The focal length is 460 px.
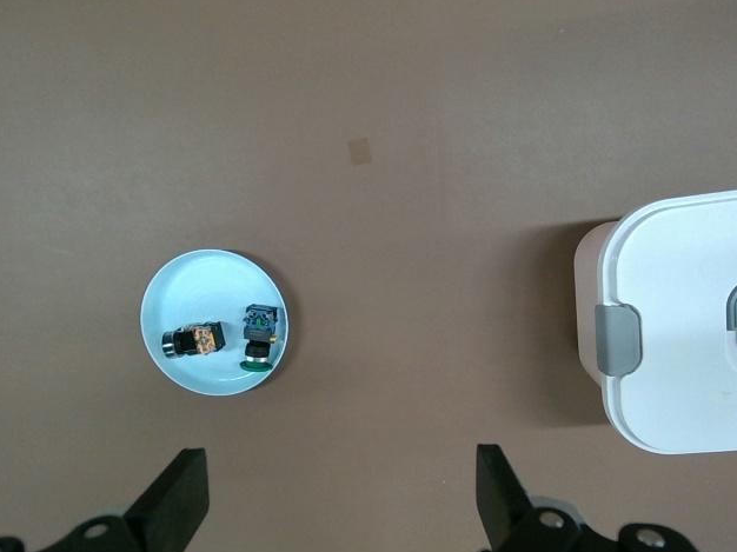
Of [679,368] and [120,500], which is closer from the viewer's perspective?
[679,368]

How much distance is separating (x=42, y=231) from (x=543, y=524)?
66.4cm

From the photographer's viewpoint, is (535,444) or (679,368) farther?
(535,444)

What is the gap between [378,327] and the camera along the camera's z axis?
567 millimetres

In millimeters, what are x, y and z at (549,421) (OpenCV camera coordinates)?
(229, 185, 569)

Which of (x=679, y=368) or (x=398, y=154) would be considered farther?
(x=398, y=154)

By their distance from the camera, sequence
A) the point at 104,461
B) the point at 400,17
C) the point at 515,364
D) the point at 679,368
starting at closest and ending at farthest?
the point at 679,368 < the point at 400,17 < the point at 515,364 < the point at 104,461

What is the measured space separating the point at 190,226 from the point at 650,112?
56.1cm

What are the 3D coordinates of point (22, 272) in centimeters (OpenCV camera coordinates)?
(-44.3, -0.5, 58.4)

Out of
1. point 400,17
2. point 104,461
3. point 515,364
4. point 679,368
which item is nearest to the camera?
point 679,368

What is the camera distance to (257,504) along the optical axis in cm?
60.4

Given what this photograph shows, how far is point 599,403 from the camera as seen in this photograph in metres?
0.563

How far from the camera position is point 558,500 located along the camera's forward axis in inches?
22.87

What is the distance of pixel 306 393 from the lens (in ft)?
1.911

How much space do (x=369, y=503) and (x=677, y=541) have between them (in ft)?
1.849

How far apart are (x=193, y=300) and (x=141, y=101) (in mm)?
247

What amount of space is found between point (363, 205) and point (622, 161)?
0.307m

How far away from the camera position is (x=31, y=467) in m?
0.616

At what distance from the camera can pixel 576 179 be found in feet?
1.746

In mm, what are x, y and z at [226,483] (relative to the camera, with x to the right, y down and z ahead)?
(-189, 277, 603)

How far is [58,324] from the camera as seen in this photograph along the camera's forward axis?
59.0 centimetres

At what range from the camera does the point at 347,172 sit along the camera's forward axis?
1.792ft

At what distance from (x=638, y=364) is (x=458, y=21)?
0.411 metres
